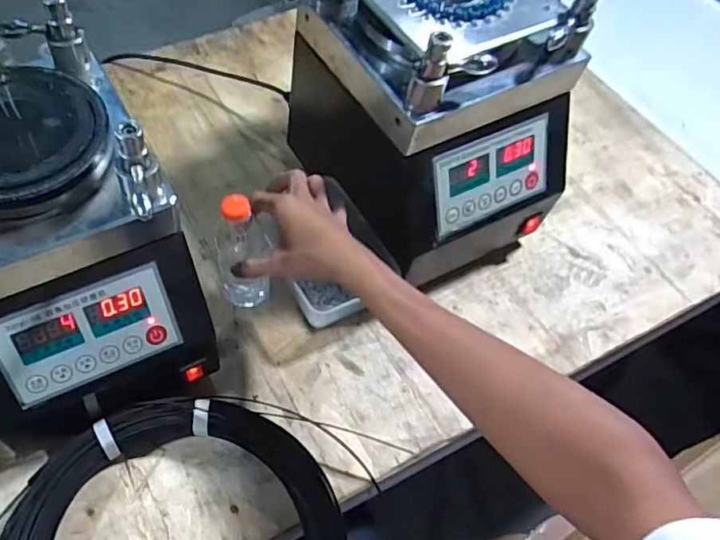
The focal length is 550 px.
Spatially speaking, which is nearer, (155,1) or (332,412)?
(332,412)

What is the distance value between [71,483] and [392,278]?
356 millimetres

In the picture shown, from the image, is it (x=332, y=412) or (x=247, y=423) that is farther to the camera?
(x=332, y=412)

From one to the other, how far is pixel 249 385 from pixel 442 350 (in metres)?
0.26

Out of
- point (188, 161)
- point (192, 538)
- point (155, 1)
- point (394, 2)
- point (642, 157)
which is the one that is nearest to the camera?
point (192, 538)

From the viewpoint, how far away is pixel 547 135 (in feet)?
2.16

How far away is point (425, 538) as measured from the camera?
1241 mm

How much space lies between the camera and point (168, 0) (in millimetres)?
2226

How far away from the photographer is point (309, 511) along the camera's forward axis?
1.645 ft

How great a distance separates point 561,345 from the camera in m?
0.71

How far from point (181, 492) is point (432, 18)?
52.2 centimetres

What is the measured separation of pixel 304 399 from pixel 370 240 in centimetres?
20.3

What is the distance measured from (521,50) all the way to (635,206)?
353 millimetres

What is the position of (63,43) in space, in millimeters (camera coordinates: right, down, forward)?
(-266, -202, 481)

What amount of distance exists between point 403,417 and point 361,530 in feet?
0.55

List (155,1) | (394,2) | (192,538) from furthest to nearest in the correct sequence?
(155,1)
(394,2)
(192,538)

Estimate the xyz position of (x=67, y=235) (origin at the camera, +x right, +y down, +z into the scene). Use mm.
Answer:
(-224, -26, 397)

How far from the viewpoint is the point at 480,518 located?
4.063 feet

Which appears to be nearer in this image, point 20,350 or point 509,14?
point 20,350

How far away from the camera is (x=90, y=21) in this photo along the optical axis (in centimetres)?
215.3

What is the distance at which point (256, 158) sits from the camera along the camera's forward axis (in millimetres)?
799

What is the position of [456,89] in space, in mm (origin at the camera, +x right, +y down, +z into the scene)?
(85, -166, 558)

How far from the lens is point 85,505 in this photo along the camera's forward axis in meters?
0.50
